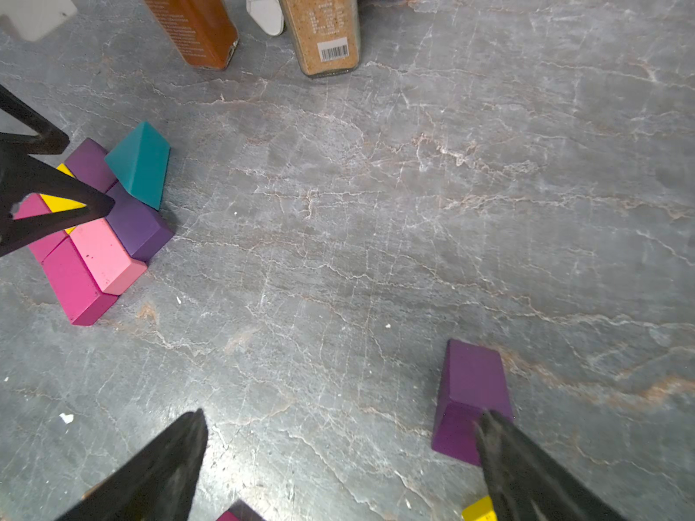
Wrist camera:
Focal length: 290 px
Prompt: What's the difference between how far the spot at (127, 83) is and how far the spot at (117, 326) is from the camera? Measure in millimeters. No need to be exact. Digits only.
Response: 65

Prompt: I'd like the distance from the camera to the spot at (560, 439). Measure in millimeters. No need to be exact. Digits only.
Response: 157

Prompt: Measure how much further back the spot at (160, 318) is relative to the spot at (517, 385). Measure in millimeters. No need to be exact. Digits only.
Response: 41

